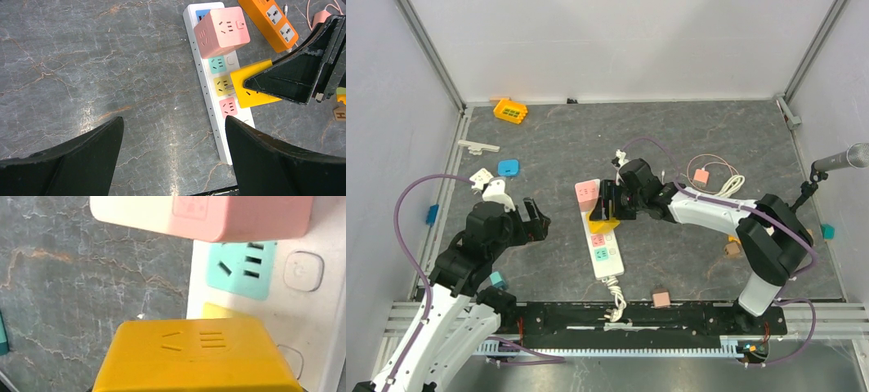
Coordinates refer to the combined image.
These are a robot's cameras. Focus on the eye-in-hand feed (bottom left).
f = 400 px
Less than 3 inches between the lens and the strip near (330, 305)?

No

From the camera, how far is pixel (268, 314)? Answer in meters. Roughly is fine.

0.18 meters, roughly.

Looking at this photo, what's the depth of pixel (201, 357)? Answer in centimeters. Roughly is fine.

The camera is 12 centimeters from pixel (201, 357).

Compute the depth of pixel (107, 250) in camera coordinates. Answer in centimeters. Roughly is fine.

I'd say 28 centimeters.

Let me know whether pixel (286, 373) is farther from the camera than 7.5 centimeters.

Yes

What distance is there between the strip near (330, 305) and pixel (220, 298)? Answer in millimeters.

Approximately 53 millimeters.

